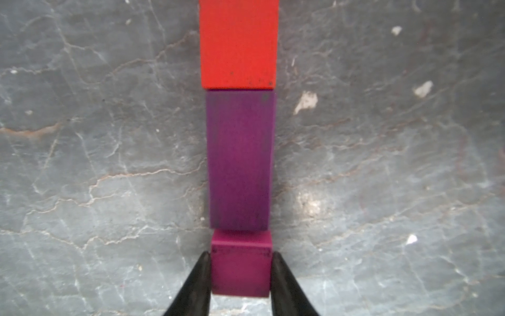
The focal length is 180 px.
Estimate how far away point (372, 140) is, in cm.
8.6
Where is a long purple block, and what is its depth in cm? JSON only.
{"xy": [241, 112], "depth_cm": 7.2}
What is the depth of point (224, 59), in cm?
6.7
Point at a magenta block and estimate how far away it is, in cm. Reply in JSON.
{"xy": [241, 250], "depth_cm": 8.0}
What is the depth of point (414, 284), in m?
0.10
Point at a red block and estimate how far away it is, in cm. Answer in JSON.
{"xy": [239, 24], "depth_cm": 6.5}
